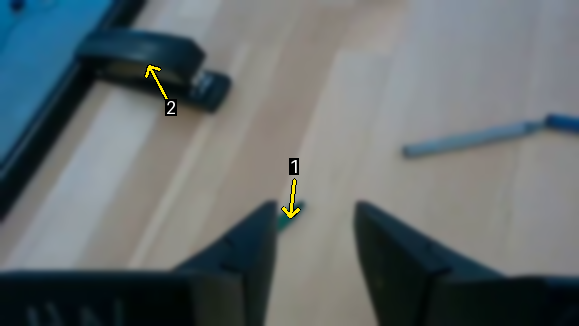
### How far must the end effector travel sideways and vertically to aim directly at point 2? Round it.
left 12 centimetres, up 5 centimetres

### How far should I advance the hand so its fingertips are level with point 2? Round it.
14 centimetres

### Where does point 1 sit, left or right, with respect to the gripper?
left

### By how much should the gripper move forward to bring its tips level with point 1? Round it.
8 centimetres

